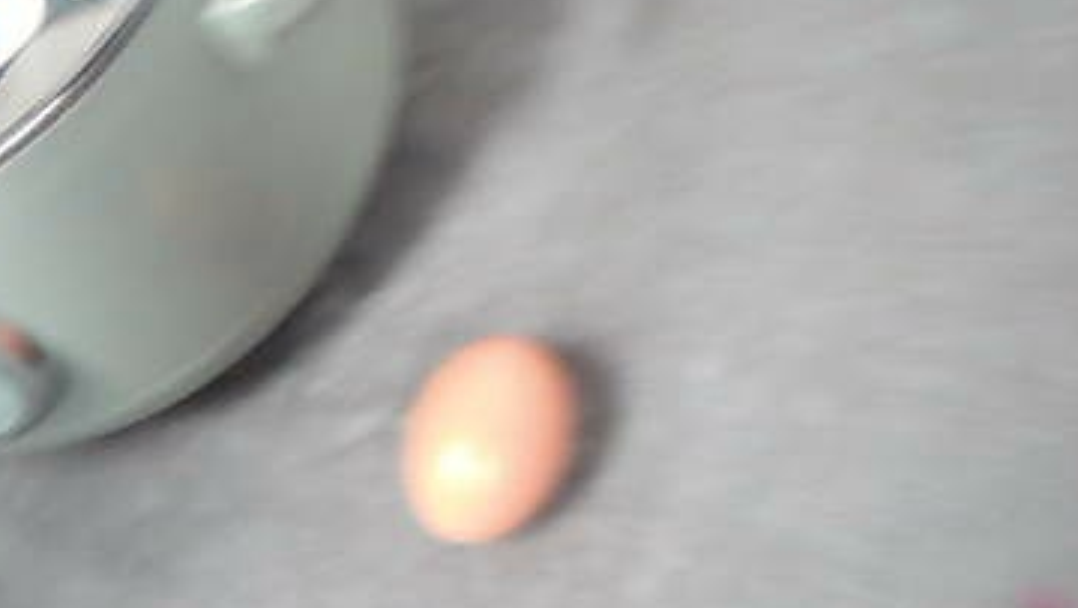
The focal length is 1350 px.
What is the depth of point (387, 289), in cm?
41.8
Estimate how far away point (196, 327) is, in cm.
37.4
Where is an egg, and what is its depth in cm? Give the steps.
Pixel: (489, 438)
Edges: (489, 339), (489, 540)
Size in the image = 540 - 339 = 201 px
Actual size ≈ 5.4 cm
Distance from the camera = focal length × actual size / size in the image = 1350 × 5.4 / 201 = 36.3 cm
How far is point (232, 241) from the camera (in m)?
0.361
